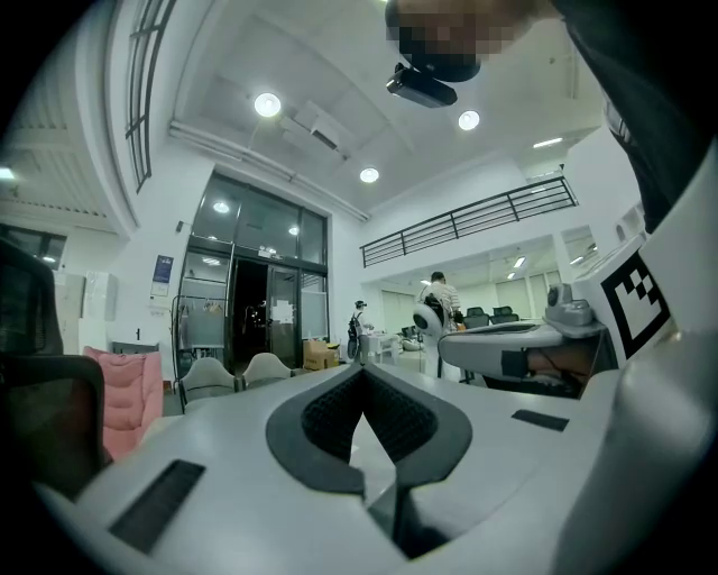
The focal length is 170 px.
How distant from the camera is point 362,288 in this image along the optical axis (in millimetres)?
5912

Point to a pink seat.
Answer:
(129, 392)

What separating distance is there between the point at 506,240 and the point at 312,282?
518.8 centimetres

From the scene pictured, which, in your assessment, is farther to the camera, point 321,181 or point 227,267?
point 321,181

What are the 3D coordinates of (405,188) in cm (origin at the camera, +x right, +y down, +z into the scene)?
(166.2, -340.3, 544.3)

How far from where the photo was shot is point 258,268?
11.993 feet

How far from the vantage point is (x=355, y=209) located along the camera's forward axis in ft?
18.74

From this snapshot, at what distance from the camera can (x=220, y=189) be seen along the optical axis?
10.056 feet

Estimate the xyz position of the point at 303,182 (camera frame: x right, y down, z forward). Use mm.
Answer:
(-1566, -2865, 4249)

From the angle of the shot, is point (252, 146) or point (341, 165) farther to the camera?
point (341, 165)

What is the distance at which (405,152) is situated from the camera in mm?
4496

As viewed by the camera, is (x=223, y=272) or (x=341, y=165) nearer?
(x=223, y=272)

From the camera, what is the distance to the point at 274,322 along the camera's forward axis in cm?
372.1

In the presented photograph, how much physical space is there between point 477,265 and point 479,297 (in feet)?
12.62

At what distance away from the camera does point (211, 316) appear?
263.4cm

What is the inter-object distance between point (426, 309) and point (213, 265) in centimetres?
392.5

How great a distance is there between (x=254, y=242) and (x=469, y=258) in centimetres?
548.1

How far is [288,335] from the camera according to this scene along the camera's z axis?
12.959ft
